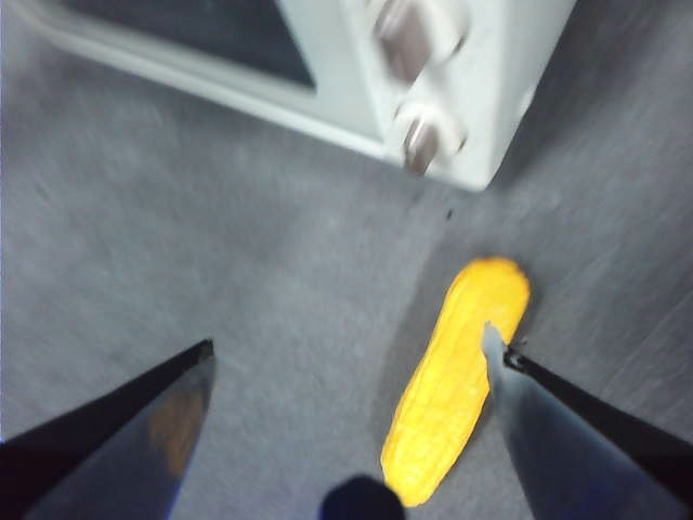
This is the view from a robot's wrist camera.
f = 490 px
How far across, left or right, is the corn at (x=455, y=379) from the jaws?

Roughly 2.0 in to the right.

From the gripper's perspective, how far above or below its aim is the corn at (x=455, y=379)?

It's 2.8 in down.

